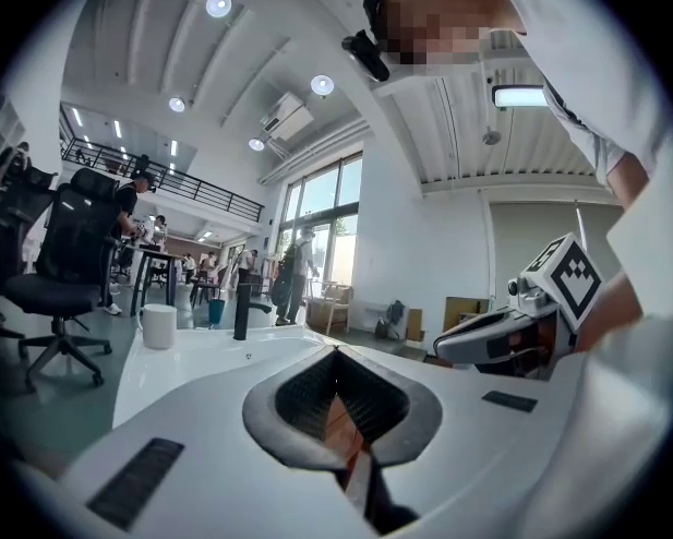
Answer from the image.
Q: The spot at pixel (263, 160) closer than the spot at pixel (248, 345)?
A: Nope.
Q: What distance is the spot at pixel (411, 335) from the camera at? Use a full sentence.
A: The range from the camera to the spot at pixel (411, 335) is 2.63 m.
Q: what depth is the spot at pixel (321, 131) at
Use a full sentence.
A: In this image, the depth of the spot at pixel (321, 131) is roughly 4.85 m.
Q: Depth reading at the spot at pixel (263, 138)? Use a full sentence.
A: The spot at pixel (263, 138) lies at roughly 5.05 m from the camera.
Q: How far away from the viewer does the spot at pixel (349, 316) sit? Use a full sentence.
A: The range from the camera to the spot at pixel (349, 316) is 3.04 m.
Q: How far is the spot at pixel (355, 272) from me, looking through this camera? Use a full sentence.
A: The depth of the spot at pixel (355, 272) is 3.55 m.
